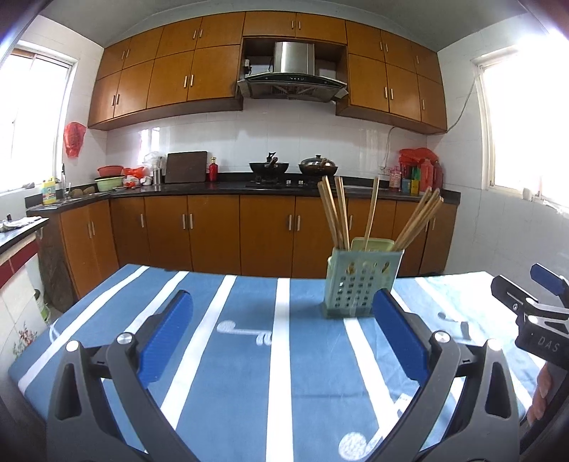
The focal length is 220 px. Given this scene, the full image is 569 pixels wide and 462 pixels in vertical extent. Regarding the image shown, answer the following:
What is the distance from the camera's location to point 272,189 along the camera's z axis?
1448mm

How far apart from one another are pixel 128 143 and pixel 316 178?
202.0 centimetres

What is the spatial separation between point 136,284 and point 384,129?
2.34m

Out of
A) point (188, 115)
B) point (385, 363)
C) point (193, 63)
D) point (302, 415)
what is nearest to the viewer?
point (302, 415)

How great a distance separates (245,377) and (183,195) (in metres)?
1.41

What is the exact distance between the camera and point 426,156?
1743 millimetres

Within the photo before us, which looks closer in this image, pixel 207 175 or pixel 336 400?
pixel 336 400

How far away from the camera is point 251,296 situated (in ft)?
1.49

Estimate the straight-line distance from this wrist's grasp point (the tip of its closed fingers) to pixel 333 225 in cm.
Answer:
21.2

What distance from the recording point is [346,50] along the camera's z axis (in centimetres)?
134.4

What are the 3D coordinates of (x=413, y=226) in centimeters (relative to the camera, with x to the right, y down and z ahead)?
(21.8, -0.9, 32.3)

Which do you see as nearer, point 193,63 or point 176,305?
point 176,305

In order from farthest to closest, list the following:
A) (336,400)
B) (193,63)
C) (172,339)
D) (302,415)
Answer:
1. (193,63)
2. (336,400)
3. (302,415)
4. (172,339)

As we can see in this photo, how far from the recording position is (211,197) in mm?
1430

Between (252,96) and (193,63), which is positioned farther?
(252,96)

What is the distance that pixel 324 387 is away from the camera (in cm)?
23.3

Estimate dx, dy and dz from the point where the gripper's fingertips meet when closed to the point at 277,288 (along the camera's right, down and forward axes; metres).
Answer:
(-0.015, 0.095, 0.364)

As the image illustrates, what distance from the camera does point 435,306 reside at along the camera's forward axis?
0.40 metres

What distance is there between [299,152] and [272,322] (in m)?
1.81

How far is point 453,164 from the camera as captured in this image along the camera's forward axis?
1572 mm

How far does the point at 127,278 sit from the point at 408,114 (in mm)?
2201

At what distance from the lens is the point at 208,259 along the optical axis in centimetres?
155.6

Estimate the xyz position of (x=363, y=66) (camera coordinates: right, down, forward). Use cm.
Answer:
(68.7, -142.6, 139.2)

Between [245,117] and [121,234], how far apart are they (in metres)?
1.51

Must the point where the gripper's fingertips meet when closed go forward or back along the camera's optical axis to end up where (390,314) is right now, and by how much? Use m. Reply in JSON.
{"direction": "back", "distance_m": 0.039}

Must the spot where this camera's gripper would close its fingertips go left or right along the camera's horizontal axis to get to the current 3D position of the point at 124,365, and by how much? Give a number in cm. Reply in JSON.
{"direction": "left", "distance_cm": 5.3}

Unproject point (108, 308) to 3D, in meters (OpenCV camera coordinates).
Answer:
(-0.367, 0.161, 0.326)
